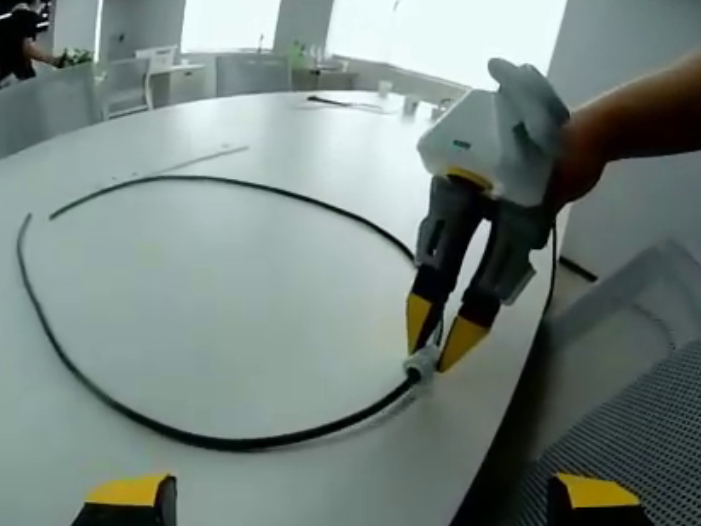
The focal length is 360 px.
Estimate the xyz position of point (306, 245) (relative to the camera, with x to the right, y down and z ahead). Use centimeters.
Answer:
(-4.8, -2.0, 39.1)

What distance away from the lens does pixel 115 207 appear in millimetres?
410

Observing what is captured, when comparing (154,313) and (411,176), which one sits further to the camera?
(411,176)

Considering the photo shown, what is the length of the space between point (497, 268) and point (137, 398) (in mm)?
256

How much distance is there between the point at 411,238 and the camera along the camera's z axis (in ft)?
1.469

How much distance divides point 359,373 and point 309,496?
10.1 cm

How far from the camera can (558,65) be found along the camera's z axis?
1.793 meters

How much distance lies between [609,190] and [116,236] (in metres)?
2.501

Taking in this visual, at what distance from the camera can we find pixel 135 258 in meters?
0.325

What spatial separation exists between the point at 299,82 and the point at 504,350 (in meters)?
2.584

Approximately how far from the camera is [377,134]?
3.048 ft

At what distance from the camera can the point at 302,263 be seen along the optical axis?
0.359 m

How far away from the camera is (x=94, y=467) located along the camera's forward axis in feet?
0.494

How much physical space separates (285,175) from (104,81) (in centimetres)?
319.9

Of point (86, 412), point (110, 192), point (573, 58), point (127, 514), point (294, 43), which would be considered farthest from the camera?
point (294, 43)

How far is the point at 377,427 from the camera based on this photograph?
21.7cm

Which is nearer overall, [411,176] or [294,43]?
[411,176]

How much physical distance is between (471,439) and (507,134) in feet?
0.640

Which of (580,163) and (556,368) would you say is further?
(556,368)

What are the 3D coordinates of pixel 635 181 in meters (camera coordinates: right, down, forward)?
(1.784, -0.603, 1.737)

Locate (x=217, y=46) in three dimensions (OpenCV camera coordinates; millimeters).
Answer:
(-1520, -2560, 3454)

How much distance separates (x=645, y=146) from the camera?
202mm

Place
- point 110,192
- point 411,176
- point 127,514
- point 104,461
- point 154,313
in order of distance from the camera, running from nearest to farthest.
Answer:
point 127,514
point 104,461
point 154,313
point 110,192
point 411,176
